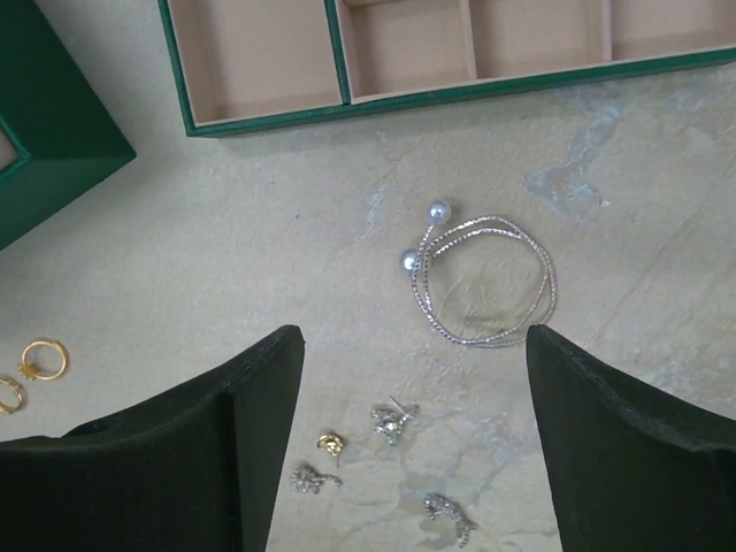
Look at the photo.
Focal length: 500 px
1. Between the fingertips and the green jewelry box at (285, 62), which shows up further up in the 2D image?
the green jewelry box at (285, 62)
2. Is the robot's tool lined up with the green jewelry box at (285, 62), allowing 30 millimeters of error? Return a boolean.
false
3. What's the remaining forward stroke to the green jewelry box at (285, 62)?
around 12.4 centimeters
